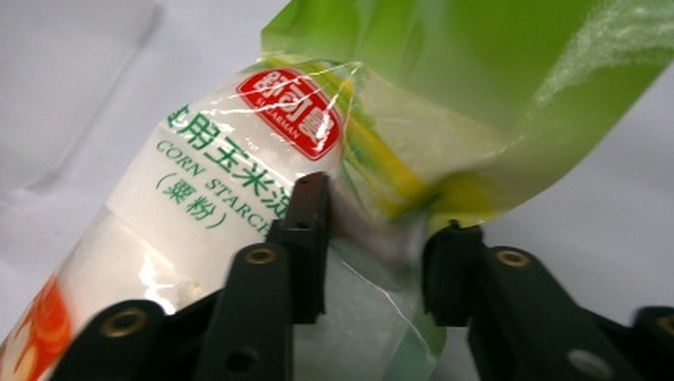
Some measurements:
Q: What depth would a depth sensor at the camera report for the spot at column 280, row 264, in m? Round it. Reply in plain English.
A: 0.07 metres, roughly.
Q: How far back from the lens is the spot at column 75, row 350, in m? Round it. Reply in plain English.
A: 0.05 metres from the camera.
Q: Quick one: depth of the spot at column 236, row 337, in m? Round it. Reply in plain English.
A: About 0.05 metres.
